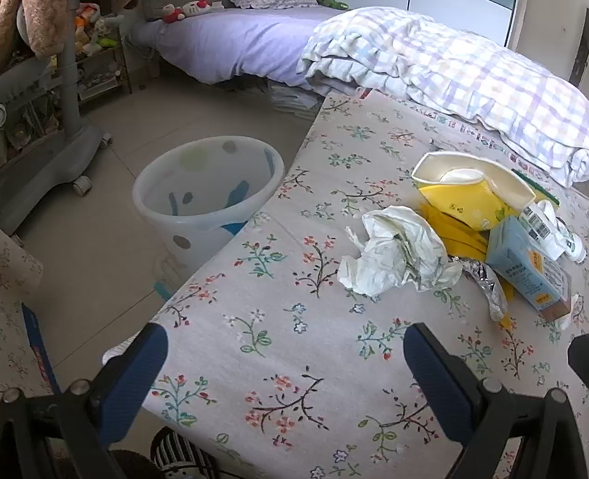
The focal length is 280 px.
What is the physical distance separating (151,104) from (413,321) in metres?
1.438

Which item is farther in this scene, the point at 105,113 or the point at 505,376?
the point at 105,113

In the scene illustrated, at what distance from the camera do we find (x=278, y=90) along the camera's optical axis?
3.268ft

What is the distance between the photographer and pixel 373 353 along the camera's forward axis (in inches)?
7.38

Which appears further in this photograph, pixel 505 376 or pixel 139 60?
pixel 139 60

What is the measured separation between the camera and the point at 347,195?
0.290 metres

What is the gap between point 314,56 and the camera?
0.555 meters

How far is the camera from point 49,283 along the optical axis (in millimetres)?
519

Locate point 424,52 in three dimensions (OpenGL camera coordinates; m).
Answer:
(0.269, 0.385, -0.444)

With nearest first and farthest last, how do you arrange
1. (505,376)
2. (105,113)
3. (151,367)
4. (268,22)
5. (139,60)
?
(151,367), (505,376), (268,22), (105,113), (139,60)

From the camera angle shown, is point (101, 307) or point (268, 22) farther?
point (268, 22)

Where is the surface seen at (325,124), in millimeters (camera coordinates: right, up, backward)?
(46, 172, -398)

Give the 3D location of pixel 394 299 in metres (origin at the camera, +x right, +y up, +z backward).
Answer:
(0.082, -0.048, -0.217)

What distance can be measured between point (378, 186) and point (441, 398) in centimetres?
26.4

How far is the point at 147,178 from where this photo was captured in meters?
0.325

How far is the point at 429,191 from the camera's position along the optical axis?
0.927ft

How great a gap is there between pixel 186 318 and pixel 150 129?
3.483ft

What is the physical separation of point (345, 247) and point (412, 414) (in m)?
0.151

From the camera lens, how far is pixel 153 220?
26.1cm

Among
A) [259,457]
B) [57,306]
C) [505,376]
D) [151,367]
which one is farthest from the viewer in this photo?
[57,306]

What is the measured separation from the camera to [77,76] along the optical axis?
65.0 cm

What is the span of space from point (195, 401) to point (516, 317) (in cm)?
29.0

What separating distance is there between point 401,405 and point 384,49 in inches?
24.09
